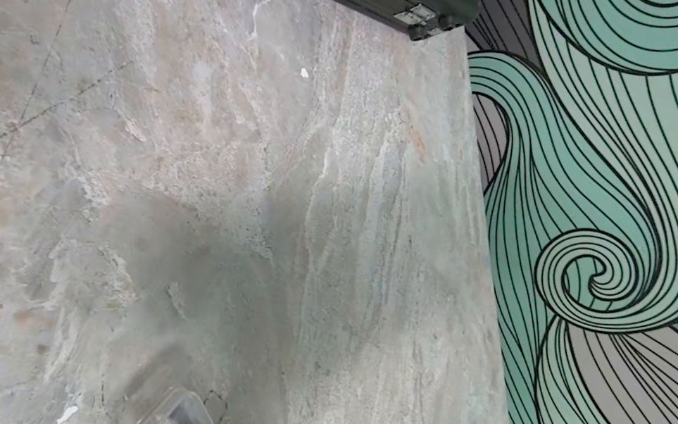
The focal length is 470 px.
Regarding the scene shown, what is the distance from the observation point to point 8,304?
0.183 meters

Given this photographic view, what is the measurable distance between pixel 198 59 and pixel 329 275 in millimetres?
183

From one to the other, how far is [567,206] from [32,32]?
620mm

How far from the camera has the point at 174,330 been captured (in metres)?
0.257

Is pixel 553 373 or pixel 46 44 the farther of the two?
pixel 553 373

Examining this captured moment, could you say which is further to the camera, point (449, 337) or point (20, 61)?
point (449, 337)

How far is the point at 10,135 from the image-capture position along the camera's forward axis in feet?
0.618

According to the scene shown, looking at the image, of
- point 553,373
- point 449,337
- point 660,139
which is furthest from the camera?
point 553,373

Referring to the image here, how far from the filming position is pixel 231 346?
0.958 feet

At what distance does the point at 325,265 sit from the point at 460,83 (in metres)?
0.328

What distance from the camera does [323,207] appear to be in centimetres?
38.0

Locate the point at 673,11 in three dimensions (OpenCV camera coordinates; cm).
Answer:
(32.0, -18.9, 58.9)

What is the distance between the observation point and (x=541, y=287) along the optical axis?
0.692 metres

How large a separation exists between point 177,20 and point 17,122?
4.70 inches

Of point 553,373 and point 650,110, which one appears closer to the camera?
point 650,110

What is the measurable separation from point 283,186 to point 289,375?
125 mm

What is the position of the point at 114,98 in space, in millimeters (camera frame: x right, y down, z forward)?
(-121, -58, 235)

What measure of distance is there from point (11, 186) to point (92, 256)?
0.167 feet

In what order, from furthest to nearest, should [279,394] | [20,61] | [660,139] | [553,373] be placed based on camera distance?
[553,373] → [660,139] → [279,394] → [20,61]

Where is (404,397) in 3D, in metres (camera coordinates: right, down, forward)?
(0.052, 0.157, 0.458)

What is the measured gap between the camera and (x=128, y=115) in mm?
242

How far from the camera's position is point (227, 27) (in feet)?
1.013

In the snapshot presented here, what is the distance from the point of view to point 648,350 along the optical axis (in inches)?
25.40
